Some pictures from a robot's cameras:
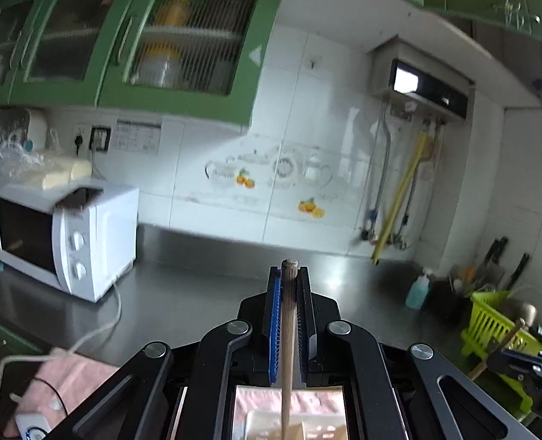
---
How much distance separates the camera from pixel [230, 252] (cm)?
Estimated at 91.7cm.
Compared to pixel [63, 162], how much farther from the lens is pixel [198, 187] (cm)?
About 25.6cm further away.
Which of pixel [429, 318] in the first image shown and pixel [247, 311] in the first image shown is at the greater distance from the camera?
Pixel [429, 318] in the first image shown, I'd say.
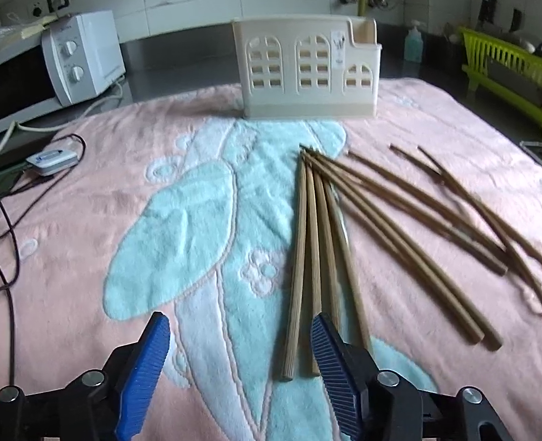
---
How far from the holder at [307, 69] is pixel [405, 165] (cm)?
It comes to 17.4cm.
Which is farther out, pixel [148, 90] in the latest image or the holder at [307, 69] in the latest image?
Pixel [148, 90] in the latest image is further.
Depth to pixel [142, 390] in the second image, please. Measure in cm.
Close to 7.5cm.
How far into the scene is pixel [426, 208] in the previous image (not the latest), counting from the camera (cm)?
It's roughly 97.2cm from the lens.
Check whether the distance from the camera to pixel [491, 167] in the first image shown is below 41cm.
no
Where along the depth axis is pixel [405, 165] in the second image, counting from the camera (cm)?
30.8cm from the camera.
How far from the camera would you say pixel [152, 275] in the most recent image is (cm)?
Pixel [152, 275] in the most recent image sits about 20.6cm away.
